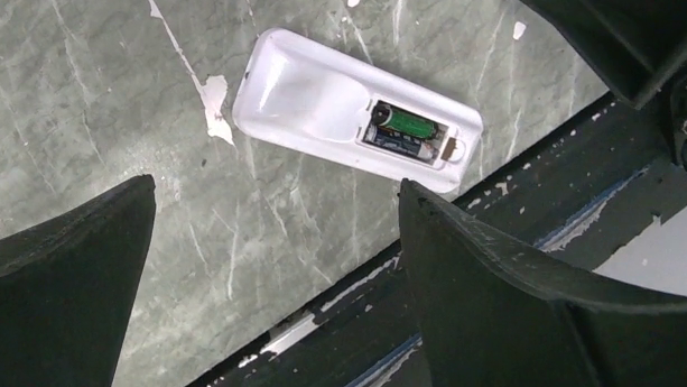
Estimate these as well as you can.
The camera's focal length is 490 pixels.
What's the horizontal offset of the battery at 389,117 from the tool tip in this view (meters)? Roughly is fine. -> For the battery at 389,117: 0.05 m to the right.
How much does the wrist need to advance for the fingertips to be even with the battery at 389,117 (meters)? Roughly is fine. -> Something like 0.07 m.
